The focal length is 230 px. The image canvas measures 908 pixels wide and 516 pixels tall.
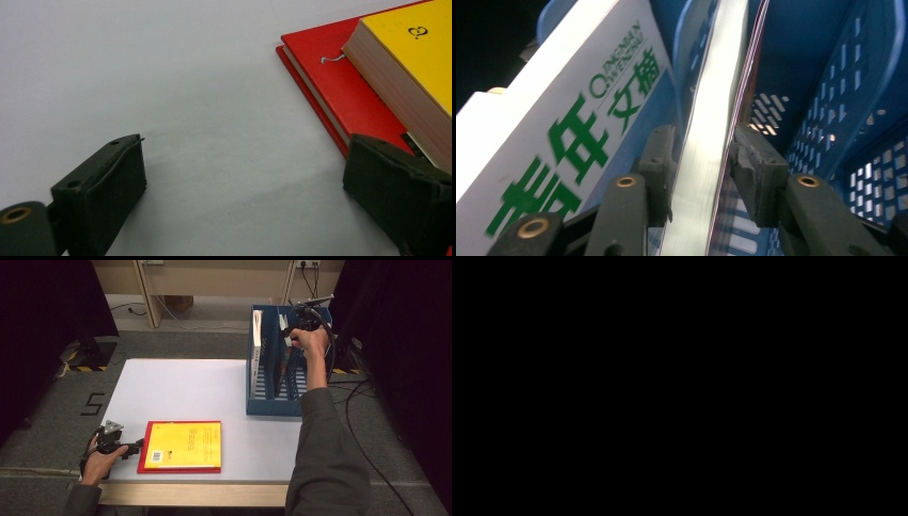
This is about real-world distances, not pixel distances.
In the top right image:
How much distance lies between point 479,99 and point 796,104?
2.114 feet

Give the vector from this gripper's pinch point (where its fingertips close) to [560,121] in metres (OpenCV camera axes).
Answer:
(-0.074, -0.010, 0.013)

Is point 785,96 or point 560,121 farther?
point 785,96

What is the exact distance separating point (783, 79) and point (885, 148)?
0.416 ft

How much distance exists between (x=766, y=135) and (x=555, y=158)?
0.26 meters

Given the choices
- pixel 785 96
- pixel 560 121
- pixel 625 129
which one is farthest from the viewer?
pixel 785 96

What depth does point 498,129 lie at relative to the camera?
0.10 m

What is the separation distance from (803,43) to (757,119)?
0.12 metres

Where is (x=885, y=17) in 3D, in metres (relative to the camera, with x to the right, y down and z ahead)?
(0.081, -0.044, 0.092)

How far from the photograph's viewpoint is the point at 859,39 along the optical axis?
0.379 ft

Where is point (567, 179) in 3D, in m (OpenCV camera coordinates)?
(-0.069, 0.031, 0.139)

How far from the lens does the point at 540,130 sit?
11.6 cm

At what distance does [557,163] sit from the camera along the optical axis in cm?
13.0

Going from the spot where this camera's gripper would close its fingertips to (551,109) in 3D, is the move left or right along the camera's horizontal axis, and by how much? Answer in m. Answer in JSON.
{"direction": "left", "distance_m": 0.076}

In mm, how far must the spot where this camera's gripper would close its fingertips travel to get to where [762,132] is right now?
217

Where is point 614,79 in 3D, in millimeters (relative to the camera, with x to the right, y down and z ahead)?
(-45, -32, 153)

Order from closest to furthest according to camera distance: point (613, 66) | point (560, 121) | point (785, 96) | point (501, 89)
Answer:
point (560, 121), point (613, 66), point (785, 96), point (501, 89)

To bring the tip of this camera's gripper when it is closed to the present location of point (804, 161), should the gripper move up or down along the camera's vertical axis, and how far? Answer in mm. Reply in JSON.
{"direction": "down", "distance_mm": 20}

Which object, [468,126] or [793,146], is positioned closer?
[793,146]

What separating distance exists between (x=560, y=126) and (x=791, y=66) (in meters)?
0.18

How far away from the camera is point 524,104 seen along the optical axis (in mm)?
110

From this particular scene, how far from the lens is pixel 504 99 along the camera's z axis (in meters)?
0.11

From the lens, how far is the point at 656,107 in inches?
8.23

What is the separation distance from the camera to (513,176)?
108 millimetres

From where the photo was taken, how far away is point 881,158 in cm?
22.9

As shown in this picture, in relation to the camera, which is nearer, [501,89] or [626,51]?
[626,51]

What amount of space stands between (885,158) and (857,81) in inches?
6.66
